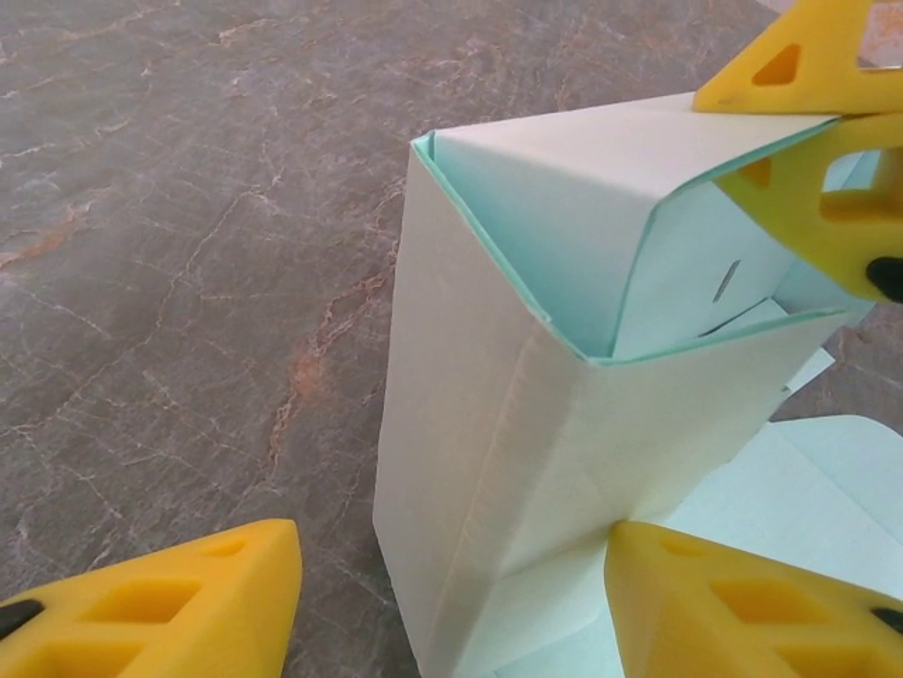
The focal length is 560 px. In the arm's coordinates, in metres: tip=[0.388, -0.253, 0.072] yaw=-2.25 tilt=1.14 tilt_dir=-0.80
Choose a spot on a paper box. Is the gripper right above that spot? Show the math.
Paper box: at (494, 424)
Going straight down, the gripper lands at: (451, 546)
Error right in the image ≈ -0.002 m
Error up in the image ≈ 0.004 m
Image right, in the arm's axes = (cos(yaw), sin(yaw)) = (cos(-2.25), sin(-2.25)) = (-0.628, -0.778)
Image up, in the arm's axes = (-sin(yaw), cos(yaw)) = (0.778, -0.628)
Move = error right · image right + error up · image up = -0.002 · (-0.628, -0.778) + 0.004 · (0.778, -0.628) = (0.004, -0.001) m
New position = tip + move = (0.388, -0.253) + (0.004, -0.001) = (0.392, -0.254) m
Length of the move = √(0.004² + (-0.001)²) = 0.004 m
Lined up (within 0.02 m)? 0.004 < 0.02, so yes
